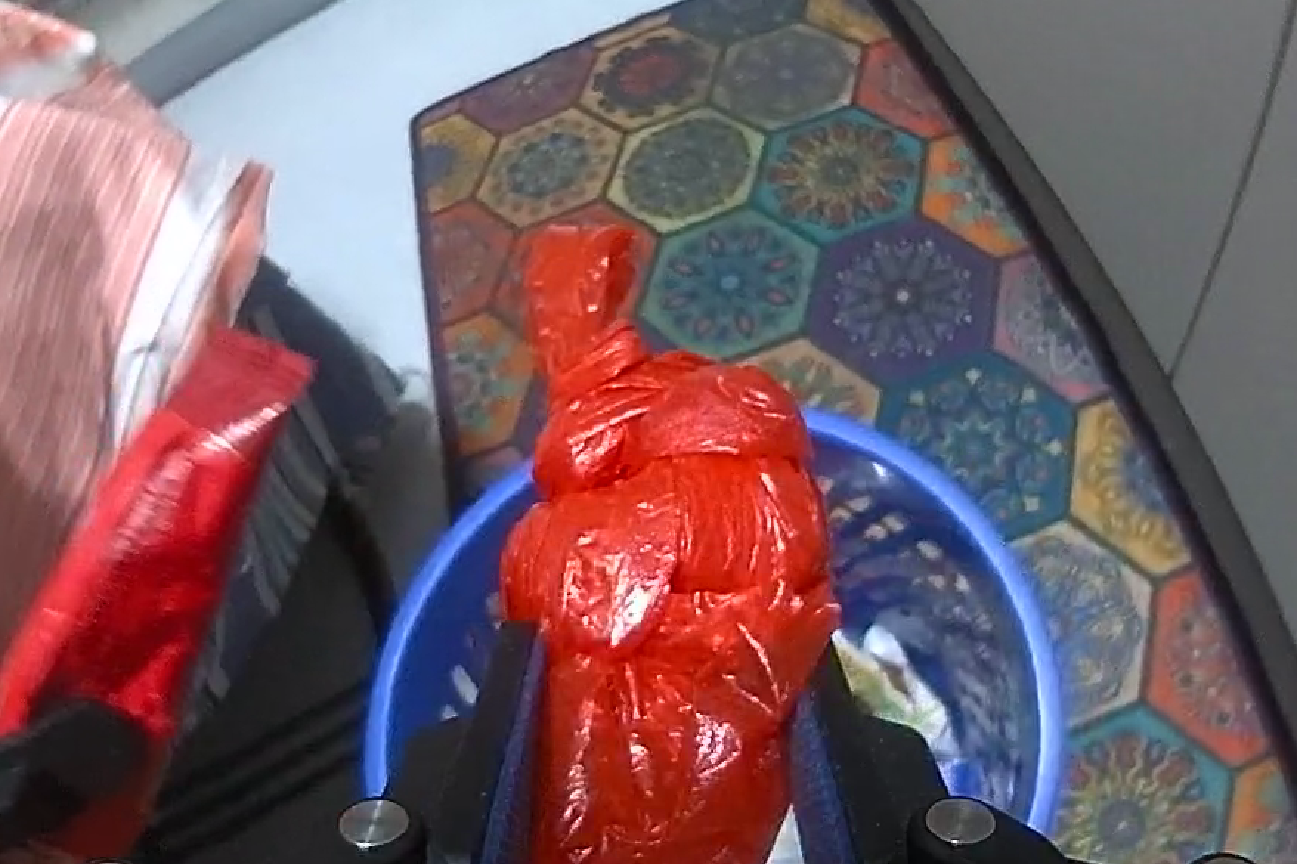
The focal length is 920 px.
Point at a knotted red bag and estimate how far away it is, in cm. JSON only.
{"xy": [666, 622], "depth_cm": 11.2}
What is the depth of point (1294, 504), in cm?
33.5
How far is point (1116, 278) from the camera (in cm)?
47.0
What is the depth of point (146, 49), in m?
0.986
